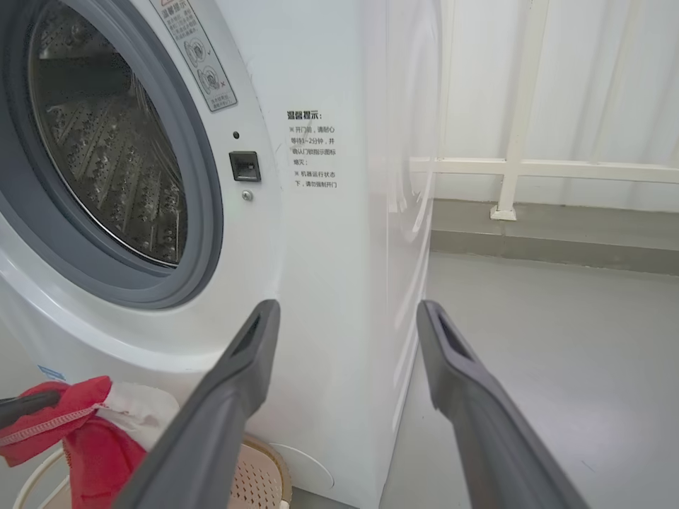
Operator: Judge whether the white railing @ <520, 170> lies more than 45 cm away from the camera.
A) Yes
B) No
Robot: A
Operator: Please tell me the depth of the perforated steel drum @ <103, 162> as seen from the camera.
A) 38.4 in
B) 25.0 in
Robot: B
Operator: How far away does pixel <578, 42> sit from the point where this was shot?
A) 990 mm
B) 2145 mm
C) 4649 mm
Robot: A
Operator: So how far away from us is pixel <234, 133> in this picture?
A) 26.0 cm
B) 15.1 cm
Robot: A
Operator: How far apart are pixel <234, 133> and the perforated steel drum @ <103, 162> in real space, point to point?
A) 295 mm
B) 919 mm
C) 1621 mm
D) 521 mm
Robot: D
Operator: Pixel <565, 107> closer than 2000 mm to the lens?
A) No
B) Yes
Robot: B
